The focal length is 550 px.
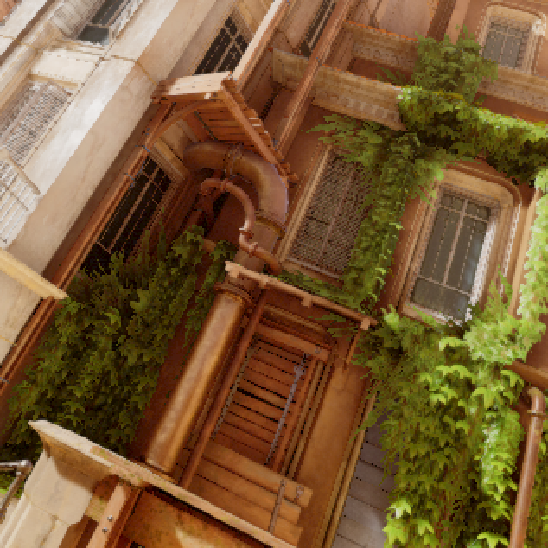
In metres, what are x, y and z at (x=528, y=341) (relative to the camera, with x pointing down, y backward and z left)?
(0.98, -9.27, -3.95)

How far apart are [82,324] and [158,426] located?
189 centimetres

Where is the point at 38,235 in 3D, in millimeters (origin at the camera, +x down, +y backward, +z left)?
(-571, -7825, 3440)

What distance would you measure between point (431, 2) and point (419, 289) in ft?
43.8

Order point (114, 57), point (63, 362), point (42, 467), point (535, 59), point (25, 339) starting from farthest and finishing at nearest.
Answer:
point (535, 59) > point (114, 57) > point (63, 362) > point (25, 339) > point (42, 467)

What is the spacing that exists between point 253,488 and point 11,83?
7.89 meters

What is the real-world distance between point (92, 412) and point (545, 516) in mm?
6602

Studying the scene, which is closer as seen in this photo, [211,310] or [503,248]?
[211,310]

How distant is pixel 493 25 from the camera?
16.0m

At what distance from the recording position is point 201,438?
27.2 feet

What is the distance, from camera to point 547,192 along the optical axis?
10416 millimetres

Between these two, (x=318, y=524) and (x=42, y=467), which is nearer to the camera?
(x=42, y=467)

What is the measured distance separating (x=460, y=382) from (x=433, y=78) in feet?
27.1

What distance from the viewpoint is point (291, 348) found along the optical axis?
9702 mm

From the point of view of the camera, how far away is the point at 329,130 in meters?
11.2

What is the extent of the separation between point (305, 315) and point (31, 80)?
650 cm

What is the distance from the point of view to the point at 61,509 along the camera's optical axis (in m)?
3.69

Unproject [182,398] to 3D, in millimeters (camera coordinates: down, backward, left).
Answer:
(1745, -8253, 1354)

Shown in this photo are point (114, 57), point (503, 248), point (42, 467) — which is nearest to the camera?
point (42, 467)

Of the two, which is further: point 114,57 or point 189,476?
point 114,57

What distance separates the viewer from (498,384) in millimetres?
9162

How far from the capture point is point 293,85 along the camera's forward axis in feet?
37.1

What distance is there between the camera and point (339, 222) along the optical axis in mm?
10953
